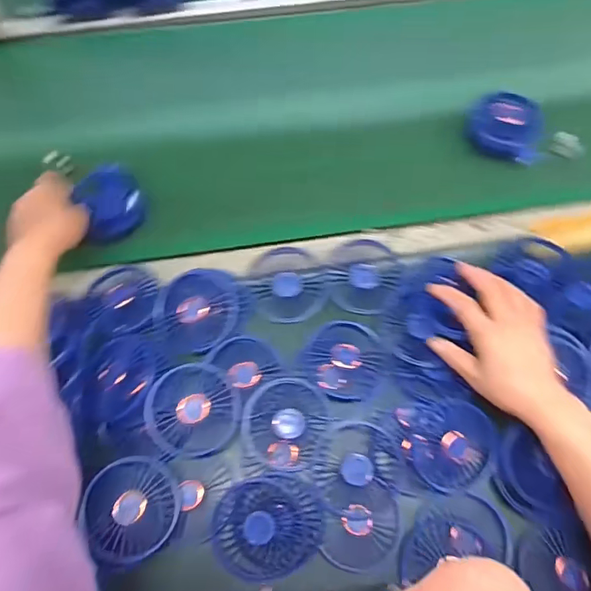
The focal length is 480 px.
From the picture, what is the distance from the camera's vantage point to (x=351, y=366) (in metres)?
0.509

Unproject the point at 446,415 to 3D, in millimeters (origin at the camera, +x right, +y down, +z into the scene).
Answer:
(151, 120, 479)

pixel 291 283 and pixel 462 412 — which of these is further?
pixel 291 283

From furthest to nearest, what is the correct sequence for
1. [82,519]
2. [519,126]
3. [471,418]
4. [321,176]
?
1. [321,176]
2. [519,126]
3. [471,418]
4. [82,519]

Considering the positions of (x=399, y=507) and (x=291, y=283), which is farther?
(x=291, y=283)

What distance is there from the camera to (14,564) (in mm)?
292

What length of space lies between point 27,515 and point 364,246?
0.416 meters

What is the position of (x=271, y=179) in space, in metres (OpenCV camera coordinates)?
(-0.036, -0.174, 0.721)

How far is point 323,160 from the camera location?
0.730m

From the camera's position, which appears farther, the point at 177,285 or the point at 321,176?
the point at 321,176

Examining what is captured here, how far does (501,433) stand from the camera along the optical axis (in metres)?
0.466

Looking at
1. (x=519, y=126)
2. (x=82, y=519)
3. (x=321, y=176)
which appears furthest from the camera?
(x=321, y=176)

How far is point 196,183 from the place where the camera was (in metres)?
0.671

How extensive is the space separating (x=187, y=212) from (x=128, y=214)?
101mm

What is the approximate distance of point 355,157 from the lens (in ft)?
2.409

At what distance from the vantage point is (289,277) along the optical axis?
0.554 m

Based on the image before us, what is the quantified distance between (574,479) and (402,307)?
223mm

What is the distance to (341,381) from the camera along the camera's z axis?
50.4 cm

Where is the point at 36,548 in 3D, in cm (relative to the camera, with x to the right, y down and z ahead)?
(-16.3, 15.9, 30.2)

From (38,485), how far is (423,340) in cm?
37.0

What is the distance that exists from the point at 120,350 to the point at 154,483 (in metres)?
0.136

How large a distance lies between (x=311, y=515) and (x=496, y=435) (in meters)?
0.195

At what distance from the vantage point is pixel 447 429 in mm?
476
